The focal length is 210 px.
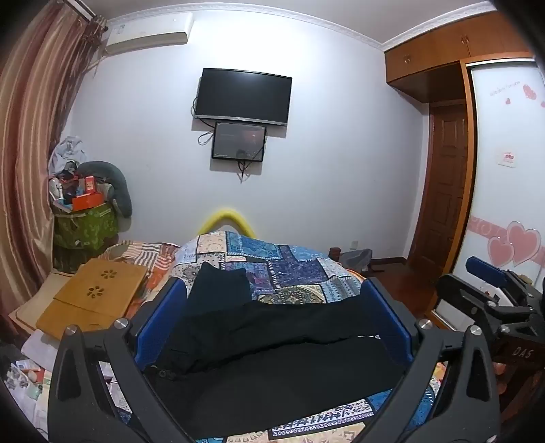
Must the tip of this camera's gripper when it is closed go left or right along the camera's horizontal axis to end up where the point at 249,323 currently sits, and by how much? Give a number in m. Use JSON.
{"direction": "left", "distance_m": 0.057}

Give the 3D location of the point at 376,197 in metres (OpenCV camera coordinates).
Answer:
(1.071, -0.232, 1.996)

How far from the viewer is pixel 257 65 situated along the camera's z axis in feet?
4.650

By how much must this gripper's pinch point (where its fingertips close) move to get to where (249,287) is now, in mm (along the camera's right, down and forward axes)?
(-85, 203, 586)

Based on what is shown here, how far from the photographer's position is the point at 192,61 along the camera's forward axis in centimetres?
129.3

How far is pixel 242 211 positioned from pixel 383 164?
150.5 centimetres

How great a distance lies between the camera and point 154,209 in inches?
61.70

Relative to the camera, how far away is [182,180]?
1566 mm

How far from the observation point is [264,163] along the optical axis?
5.478 ft

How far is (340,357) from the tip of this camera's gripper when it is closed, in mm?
385

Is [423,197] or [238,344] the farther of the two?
[423,197]

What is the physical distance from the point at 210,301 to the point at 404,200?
234.0 centimetres

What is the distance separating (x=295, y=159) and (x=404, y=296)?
1616 millimetres

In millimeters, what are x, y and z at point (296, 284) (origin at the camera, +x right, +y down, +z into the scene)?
(86, 241, 757)

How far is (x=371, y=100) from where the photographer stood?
5.557 feet

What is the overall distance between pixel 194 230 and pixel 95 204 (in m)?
0.877

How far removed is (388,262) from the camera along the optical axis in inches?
90.07

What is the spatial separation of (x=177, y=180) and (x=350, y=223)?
165.8 centimetres

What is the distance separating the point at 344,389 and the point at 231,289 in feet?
1.616

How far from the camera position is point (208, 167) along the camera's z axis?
5.202 ft

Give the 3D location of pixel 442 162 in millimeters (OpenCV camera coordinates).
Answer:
(1869, -637, 1690)

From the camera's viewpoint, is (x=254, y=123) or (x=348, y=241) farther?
(x=348, y=241)

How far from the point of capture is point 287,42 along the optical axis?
1388mm

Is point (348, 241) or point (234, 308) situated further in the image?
point (348, 241)

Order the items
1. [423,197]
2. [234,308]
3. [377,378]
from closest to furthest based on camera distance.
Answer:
[377,378] → [234,308] → [423,197]

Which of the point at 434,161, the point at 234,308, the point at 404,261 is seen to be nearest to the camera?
the point at 234,308

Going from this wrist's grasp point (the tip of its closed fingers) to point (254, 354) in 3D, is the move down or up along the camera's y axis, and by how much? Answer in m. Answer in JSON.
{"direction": "down", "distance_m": 0.246}
